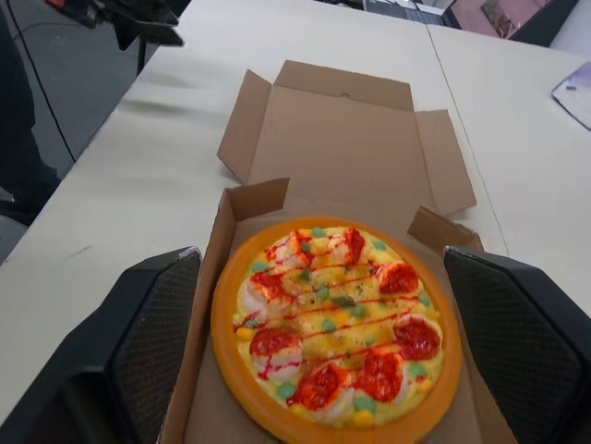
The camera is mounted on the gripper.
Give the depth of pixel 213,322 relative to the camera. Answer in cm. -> I'd estimate 22.8 cm.
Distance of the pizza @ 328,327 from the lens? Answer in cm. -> Estimated at 23.4 cm.
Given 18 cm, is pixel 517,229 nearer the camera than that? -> No
